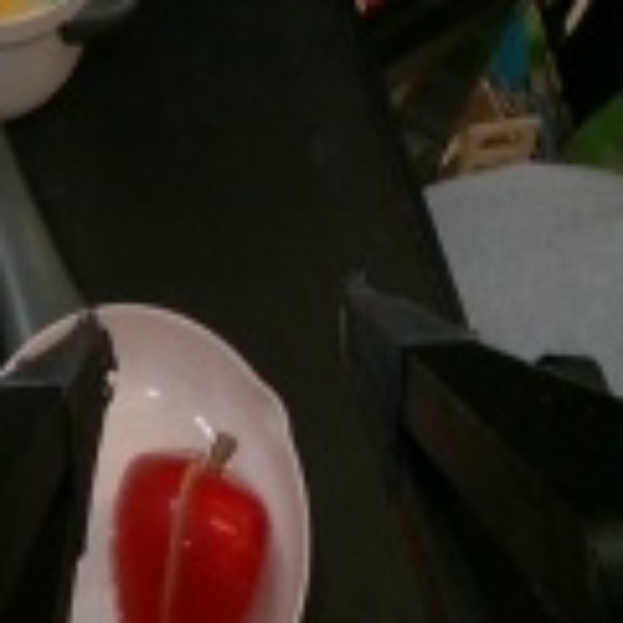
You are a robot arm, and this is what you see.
how far apart the red pepper at pixel column 182, row 563 and pixel column 244, row 388
Use mm. Format: JSON
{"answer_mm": 66}

how far apart pixel column 151, row 584 and pixel column 306, row 223
Use mm. Format: JSON
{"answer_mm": 160}

how far apart pixel column 491, row 285 and pixel column 512, row 316
Use mm. Format: JSON
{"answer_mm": 21}

how far apart pixel column 548, row 321 and pixel column 326, row 337
Use mm. Format: JSON
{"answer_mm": 233}

Is the camera more than 100 millimeters away from the red pepper at pixel column 182, row 563? Format: JSON
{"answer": true}

Pixel column 151, row 584: more than 200 millimeters from the lens or not? Format: JSON
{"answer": true}

Pixel column 548, row 321 closer than 1000 millimeters to the lens? Format: JSON
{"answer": true}

Tell me the distance from the viewpoint to pixel column 326, row 337. Use mm. Format: JSON
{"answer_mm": 344}

